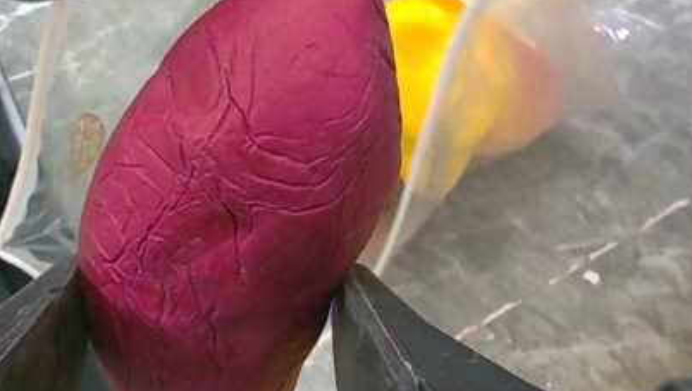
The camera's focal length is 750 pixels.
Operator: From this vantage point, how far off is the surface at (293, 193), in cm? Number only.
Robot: 11.4
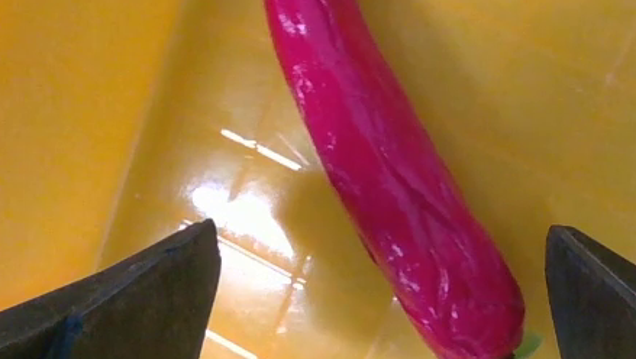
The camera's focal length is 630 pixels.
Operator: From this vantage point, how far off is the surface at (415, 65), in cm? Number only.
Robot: 15.5
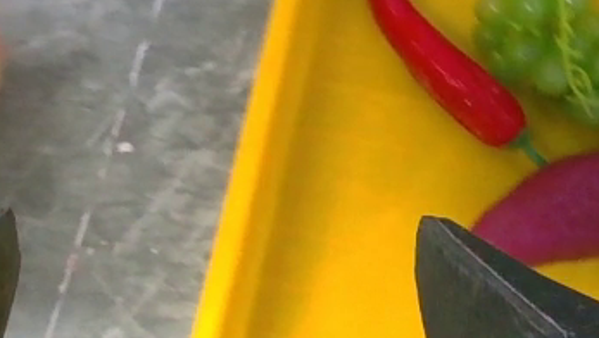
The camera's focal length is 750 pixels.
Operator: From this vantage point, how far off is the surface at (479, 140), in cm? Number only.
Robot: 38.3
